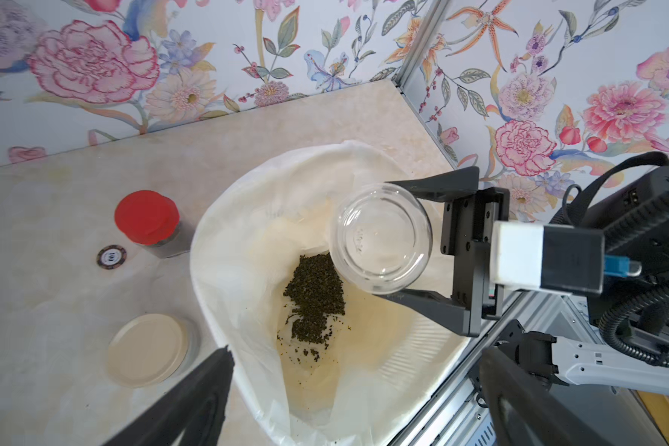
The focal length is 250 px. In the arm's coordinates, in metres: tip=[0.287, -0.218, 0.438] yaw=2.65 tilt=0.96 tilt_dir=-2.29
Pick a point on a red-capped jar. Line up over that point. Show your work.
Red-capped jar: pixel (149, 219)
Spot straight below the gripper: (287, 356)
Offset right in the image ~ -0.214 m
Offset up in the image ~ 0.162 m
Image right, in the arm's axes = (cos(yaw), sin(yaw)) = (cos(2.65), sin(2.65)) = (-0.882, 0.472)
Image up, in the arm's axes = (-sin(yaw), cos(yaw)) = (-0.472, -0.882)
Move = offset right * image right + offset up * image up = -0.214 * (-0.882, 0.472) + 0.162 * (-0.472, -0.882) = (0.112, -0.244) m
New position = tip + move = (0.287, -0.218) + (0.112, -0.244) = (0.399, -0.462) m
Distance to move = sqrt(0.112**2 + (-0.244)**2) = 0.268 m
Lined up to begin with (within 0.02 m)? 0.268 >= 0.02, so no
